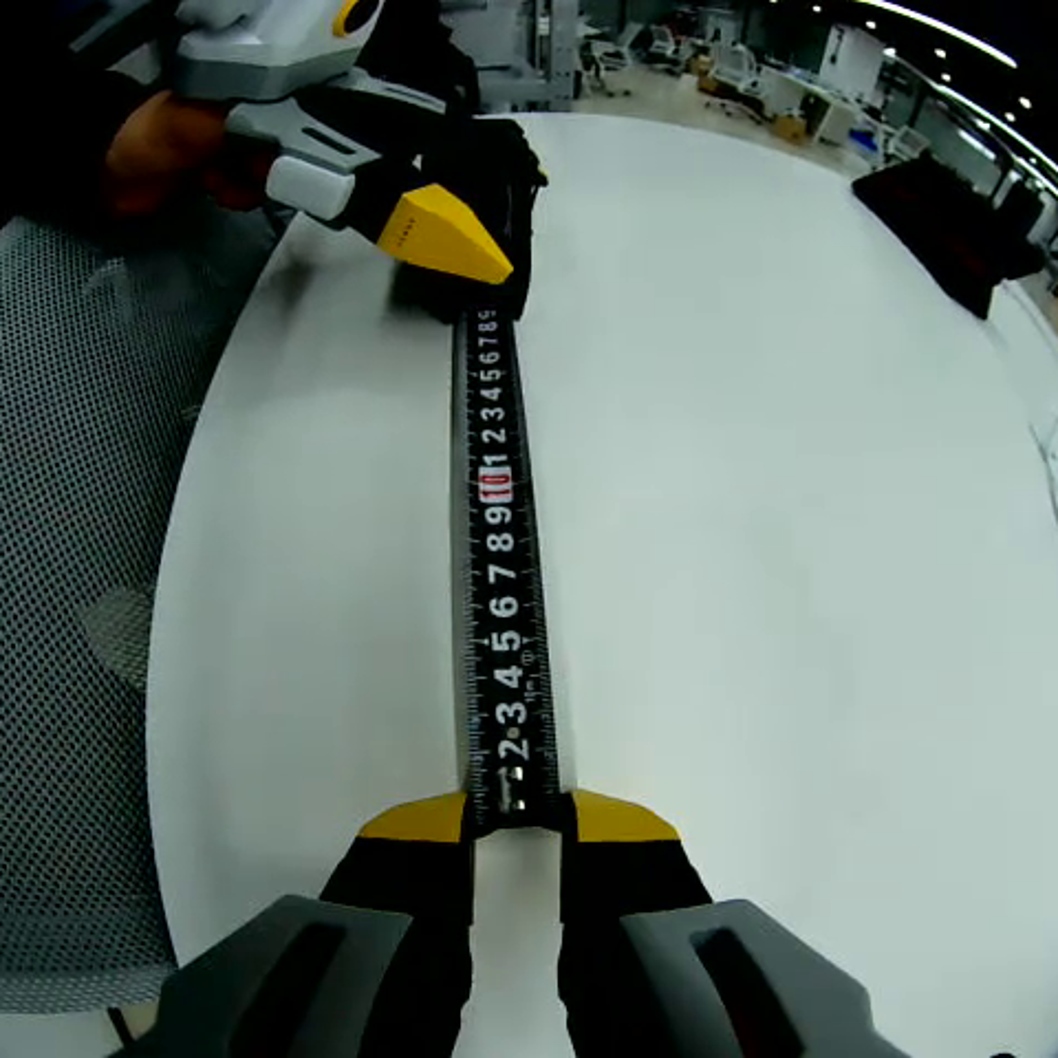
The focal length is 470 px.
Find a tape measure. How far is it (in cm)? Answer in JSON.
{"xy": [501, 633], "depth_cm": 12.2}
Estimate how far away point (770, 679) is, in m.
0.137
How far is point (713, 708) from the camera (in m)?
0.135
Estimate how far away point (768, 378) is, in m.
0.181
